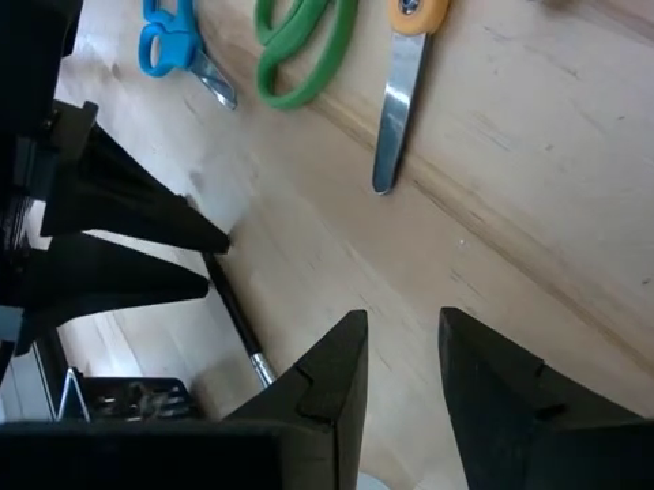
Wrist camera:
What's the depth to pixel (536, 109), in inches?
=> 4.1 in.
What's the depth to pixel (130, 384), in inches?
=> 8.9 in.
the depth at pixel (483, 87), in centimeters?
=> 11.5 cm.
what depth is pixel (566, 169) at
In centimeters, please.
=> 10.0 cm.
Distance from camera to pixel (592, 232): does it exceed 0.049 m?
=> Yes.
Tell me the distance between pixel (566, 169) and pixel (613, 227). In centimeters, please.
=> 1.7 cm.
